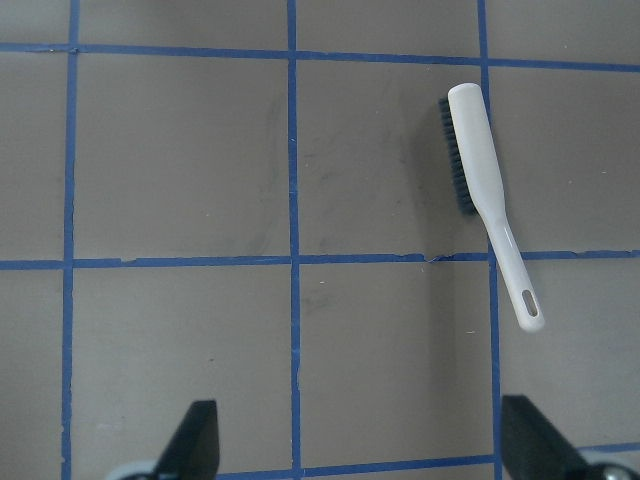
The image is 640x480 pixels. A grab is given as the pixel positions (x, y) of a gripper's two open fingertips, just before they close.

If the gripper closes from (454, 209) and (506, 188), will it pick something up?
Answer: Yes

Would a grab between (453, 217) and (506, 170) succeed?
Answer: Yes

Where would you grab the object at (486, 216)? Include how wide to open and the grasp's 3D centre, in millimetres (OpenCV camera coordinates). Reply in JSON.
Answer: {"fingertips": [[453, 213], [510, 197]], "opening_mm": 72, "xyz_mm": [180, -37, 533]}

